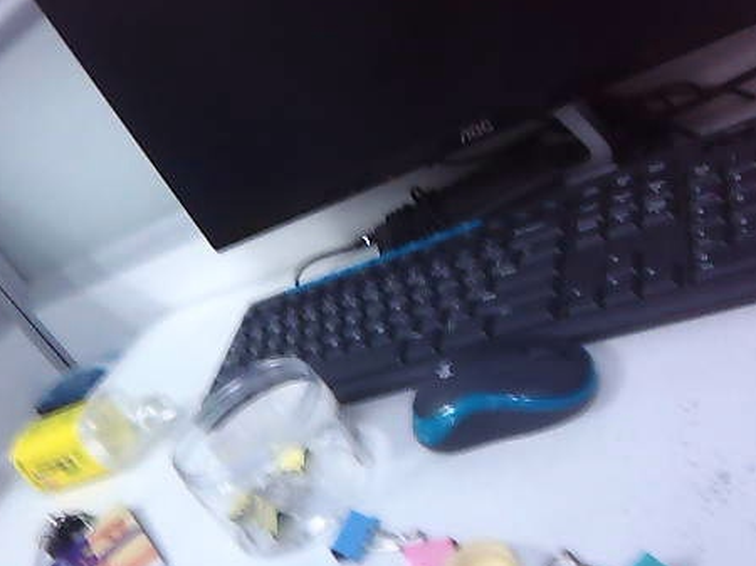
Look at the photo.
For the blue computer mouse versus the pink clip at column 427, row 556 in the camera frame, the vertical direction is up.
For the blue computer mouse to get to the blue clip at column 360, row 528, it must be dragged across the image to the left.
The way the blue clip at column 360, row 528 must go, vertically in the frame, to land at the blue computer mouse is up.
